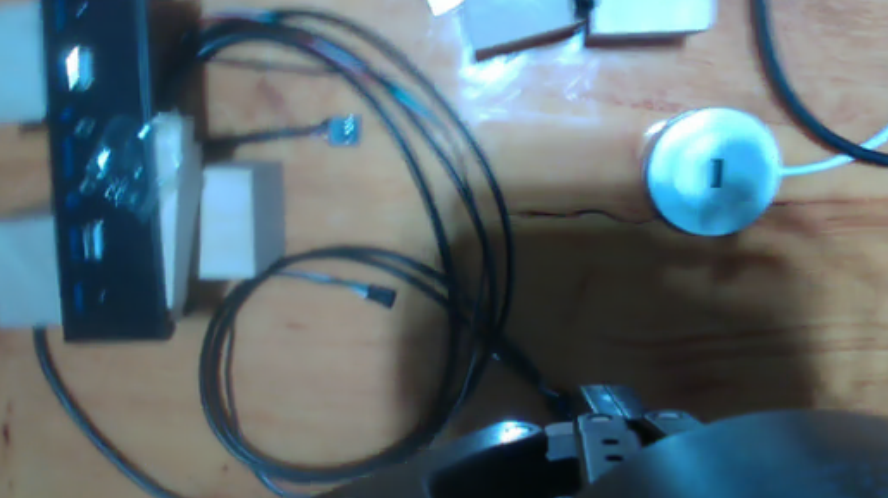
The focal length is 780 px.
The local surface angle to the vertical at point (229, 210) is 89 deg.
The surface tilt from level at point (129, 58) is 4 deg.
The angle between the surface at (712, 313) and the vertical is 90 deg.
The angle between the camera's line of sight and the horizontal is 78 deg.
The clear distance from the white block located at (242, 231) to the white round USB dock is 0.17m.
